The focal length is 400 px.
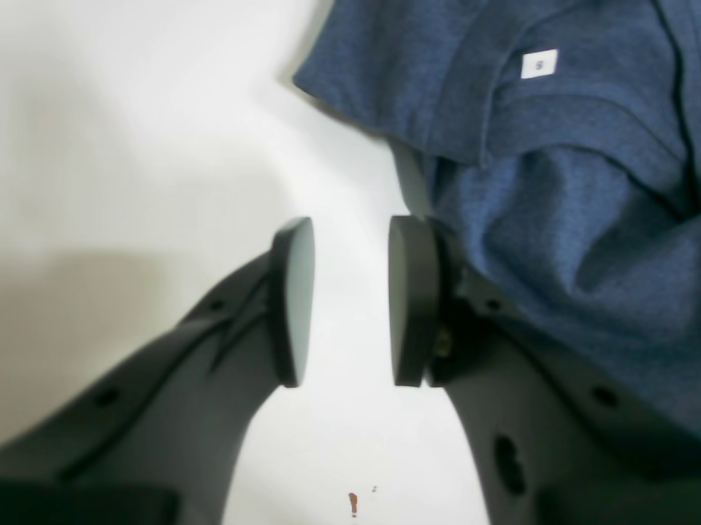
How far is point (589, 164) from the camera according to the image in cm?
16.9

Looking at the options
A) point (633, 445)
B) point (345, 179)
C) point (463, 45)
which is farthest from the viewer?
point (345, 179)

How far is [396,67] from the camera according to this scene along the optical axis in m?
0.16

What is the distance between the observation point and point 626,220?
7.20 inches

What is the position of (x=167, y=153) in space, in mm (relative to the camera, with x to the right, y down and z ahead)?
(-96, -57, 211)

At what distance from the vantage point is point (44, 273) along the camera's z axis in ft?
0.66

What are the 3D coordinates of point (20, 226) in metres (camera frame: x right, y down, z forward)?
(-0.169, -0.019, 0.206)

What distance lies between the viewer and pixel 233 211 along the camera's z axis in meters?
0.20

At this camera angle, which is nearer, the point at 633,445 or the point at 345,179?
the point at 633,445

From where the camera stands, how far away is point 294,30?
0.22 m

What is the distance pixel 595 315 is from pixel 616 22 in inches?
4.75

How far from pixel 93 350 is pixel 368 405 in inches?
5.39

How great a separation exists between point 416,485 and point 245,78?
0.22 meters

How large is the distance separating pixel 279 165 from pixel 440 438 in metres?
0.16

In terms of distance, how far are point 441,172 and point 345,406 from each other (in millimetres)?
117

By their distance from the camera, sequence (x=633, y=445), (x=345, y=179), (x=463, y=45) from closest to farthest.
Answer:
1. (x=633, y=445)
2. (x=463, y=45)
3. (x=345, y=179)

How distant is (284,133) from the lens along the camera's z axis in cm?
21.1

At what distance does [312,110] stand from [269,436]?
166mm

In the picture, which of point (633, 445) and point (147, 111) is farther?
point (147, 111)

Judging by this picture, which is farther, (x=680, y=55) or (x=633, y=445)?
(x=680, y=55)

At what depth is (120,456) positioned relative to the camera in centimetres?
5.4

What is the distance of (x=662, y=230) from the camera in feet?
0.61

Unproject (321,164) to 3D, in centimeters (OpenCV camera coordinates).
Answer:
(-1.5, -5.1, 20.8)
